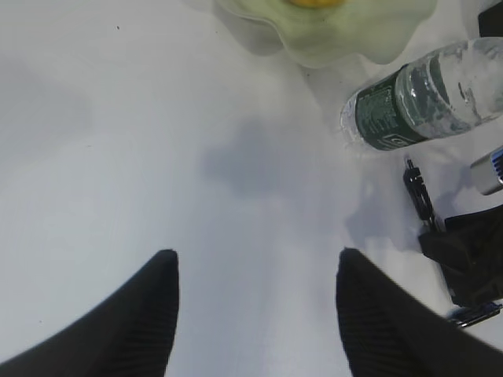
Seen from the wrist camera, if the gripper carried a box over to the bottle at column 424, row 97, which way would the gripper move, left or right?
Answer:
Right.
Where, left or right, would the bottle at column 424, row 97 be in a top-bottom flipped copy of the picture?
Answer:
Right.
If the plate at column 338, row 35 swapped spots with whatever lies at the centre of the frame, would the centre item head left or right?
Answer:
Right.
